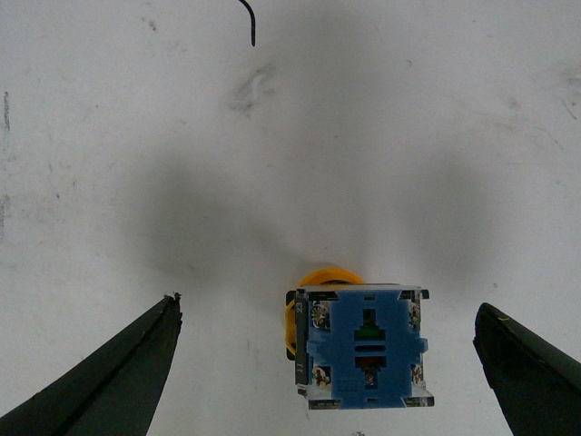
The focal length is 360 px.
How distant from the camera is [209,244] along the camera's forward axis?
0.547 ft

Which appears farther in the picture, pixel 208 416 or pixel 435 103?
pixel 435 103

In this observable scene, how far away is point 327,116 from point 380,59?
41mm

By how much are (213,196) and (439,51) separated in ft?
0.444

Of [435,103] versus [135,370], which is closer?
[135,370]

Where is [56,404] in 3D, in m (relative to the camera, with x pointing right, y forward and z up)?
(-0.041, 0.062, -0.031)

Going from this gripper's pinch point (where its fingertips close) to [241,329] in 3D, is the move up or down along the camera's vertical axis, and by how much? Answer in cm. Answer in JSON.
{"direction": "down", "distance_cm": 2.6}

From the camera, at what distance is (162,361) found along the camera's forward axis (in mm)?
89

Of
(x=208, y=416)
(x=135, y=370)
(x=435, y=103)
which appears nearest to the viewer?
(x=135, y=370)

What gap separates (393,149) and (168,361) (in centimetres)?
13.6

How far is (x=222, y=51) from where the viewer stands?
17.9 centimetres

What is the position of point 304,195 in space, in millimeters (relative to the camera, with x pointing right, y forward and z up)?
(6, 171, 13)

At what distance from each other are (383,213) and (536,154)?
0.084 metres

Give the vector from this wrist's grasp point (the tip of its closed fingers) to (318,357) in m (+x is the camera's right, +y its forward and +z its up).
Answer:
(-0.002, -0.009, -0.013)

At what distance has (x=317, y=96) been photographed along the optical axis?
17.7 centimetres

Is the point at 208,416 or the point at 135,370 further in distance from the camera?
the point at 208,416

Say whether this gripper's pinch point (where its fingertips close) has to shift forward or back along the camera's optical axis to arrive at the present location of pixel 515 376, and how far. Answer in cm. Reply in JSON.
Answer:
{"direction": "back", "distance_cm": 1.8}

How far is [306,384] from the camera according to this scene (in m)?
0.096

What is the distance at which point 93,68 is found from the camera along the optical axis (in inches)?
6.90

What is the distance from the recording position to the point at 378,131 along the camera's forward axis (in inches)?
6.94

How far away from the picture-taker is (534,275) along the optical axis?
0.559 feet

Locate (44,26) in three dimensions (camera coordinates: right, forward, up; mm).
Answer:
(-122, 177, 97)

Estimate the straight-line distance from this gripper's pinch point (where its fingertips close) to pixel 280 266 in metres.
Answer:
0.066

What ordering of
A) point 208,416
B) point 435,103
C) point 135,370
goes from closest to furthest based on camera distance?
1. point 135,370
2. point 208,416
3. point 435,103

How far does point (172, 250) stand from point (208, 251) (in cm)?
1.6

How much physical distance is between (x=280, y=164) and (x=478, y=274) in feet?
0.351

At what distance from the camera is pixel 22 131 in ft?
0.560
